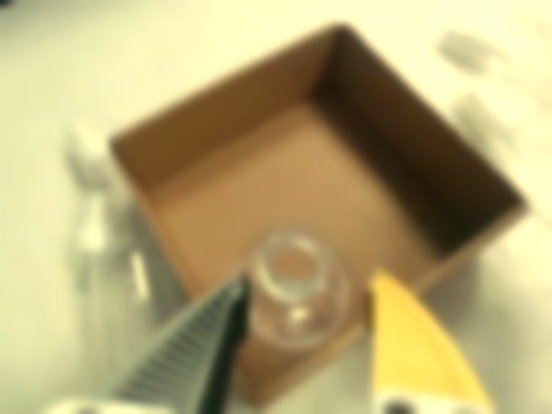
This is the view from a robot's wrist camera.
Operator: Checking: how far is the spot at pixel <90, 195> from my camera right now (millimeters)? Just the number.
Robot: 269
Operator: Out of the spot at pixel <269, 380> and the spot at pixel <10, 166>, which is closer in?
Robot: spot at pixel <269, 380>
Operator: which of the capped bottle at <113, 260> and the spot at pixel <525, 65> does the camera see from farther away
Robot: spot at pixel <525, 65>
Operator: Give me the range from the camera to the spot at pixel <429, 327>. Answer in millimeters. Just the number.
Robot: 100
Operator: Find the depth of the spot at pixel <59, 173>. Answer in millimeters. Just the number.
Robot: 280
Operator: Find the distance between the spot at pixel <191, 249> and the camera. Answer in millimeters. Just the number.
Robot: 258
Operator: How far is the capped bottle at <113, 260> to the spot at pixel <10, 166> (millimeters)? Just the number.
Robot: 120
